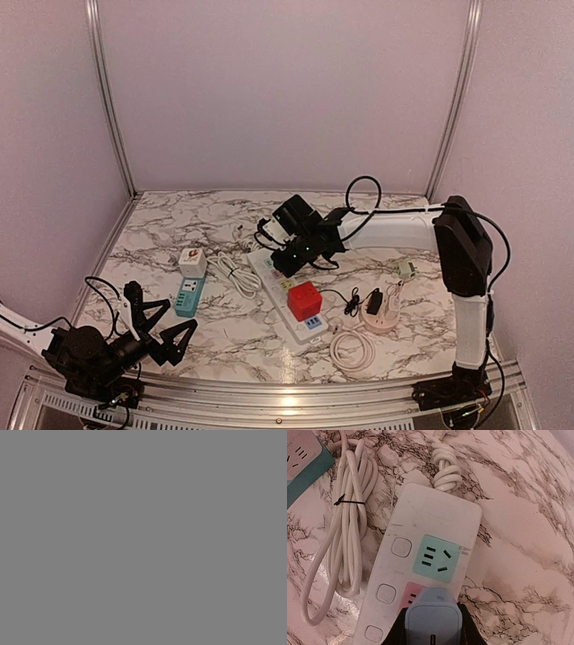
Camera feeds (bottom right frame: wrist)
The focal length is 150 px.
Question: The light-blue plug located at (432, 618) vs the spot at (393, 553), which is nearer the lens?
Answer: The light-blue plug located at (432, 618).

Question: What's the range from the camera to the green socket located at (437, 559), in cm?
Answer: ~12.7 cm.

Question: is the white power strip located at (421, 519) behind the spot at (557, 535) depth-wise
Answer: No.

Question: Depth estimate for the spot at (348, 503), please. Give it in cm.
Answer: ~13.5 cm.

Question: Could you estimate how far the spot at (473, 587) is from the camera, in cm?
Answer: ~15.6 cm.

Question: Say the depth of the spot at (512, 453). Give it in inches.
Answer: ~7.5 in.

